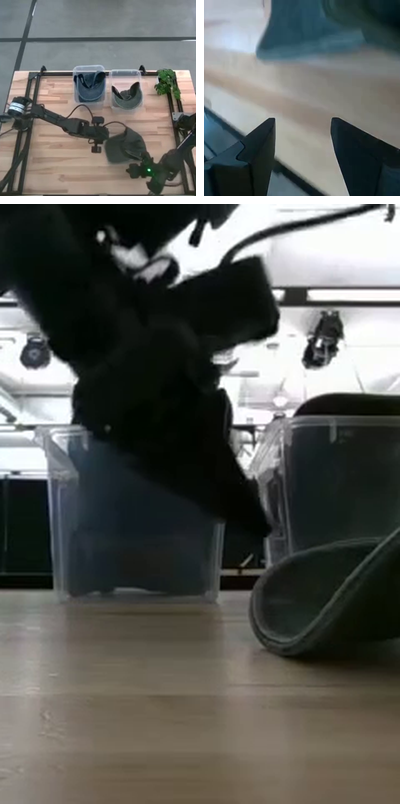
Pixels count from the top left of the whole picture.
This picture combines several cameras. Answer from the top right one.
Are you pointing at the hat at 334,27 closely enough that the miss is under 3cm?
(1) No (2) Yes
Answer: (1) No
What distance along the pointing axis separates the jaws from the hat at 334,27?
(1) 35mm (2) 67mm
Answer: (2) 67mm
